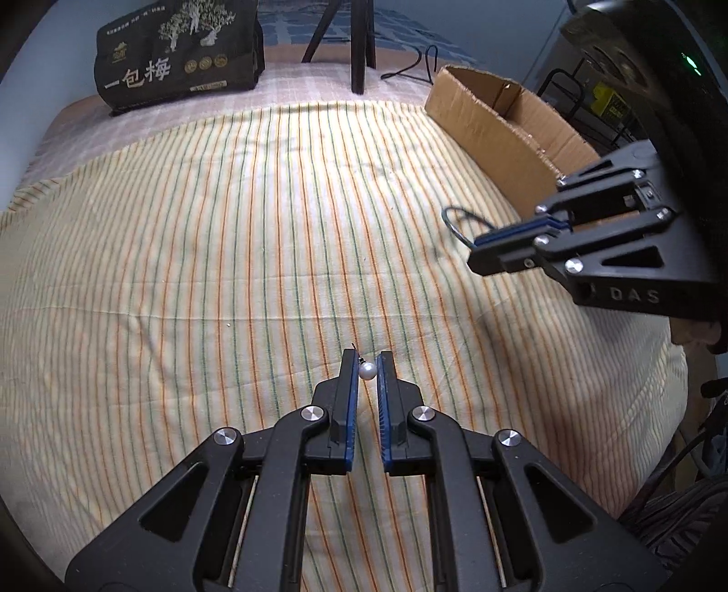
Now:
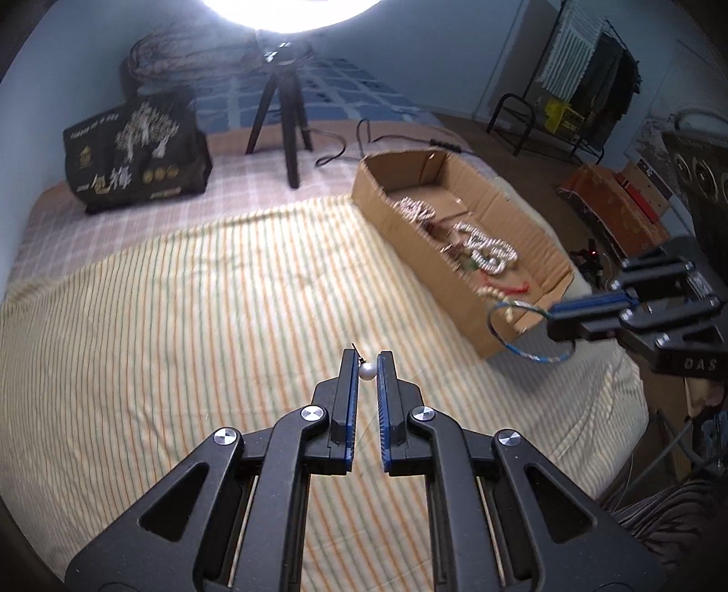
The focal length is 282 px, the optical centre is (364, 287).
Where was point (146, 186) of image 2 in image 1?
[187, 77]
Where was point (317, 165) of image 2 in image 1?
[383, 78]
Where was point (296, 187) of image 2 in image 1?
[360, 93]
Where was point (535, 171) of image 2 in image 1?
hidden
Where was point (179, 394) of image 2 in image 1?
[193, 292]
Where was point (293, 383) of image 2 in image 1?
[362, 284]
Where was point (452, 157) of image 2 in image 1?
[526, 93]
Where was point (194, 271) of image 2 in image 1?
[237, 152]
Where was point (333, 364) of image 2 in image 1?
[416, 270]
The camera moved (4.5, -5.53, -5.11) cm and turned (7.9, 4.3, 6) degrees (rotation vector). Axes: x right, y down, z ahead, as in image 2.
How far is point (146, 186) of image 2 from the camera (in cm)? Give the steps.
Match in image 1: (187, 77)
Lens distortion: too large to triangulate
Depth ≈ 26.9 cm
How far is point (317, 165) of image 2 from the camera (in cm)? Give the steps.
Match in image 1: (383, 78)
Lens distortion: too large to triangulate
Depth ≈ 39.4 cm
